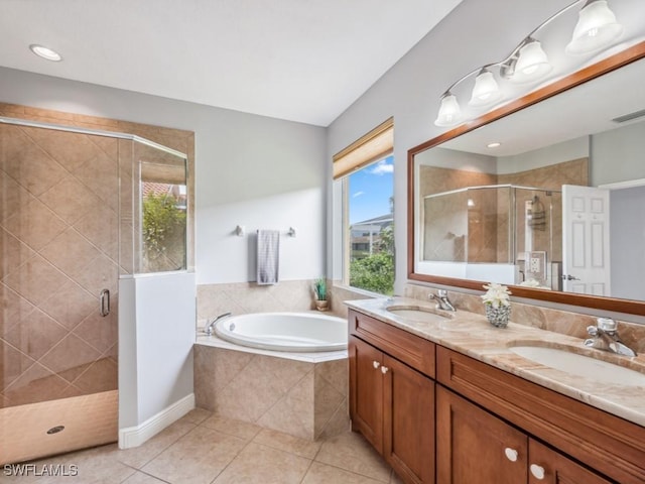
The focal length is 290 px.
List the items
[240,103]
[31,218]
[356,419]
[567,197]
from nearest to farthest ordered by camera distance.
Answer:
[567,197]
[356,419]
[31,218]
[240,103]

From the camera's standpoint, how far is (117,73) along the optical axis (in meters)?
2.45

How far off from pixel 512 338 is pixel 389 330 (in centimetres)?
57

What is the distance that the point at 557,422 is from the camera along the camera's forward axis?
79 centimetres

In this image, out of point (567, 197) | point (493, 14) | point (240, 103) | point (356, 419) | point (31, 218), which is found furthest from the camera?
point (240, 103)

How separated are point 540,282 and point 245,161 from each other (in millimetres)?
2839

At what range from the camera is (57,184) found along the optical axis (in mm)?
2457

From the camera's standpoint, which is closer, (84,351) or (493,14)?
(493,14)

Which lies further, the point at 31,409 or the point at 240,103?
the point at 240,103

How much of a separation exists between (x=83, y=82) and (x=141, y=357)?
8.00ft

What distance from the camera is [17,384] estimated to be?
2.23m

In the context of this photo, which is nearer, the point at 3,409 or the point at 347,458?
the point at 347,458

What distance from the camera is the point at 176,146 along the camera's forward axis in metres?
2.91

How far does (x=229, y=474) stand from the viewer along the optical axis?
165 cm

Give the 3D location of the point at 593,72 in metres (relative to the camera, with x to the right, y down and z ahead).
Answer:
(1.03, -0.65, 1.11)

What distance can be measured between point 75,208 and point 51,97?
0.97 meters

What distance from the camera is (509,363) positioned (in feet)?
3.04

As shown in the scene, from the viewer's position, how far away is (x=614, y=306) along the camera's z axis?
41.9 inches

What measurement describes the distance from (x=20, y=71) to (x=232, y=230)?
2118 millimetres

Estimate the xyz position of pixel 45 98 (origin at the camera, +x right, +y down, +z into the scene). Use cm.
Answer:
(-236, -122, 249)

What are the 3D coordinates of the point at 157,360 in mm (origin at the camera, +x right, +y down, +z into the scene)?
(-1189, 855, 2107)

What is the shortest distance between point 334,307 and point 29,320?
2655mm

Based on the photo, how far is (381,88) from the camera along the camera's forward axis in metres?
2.50
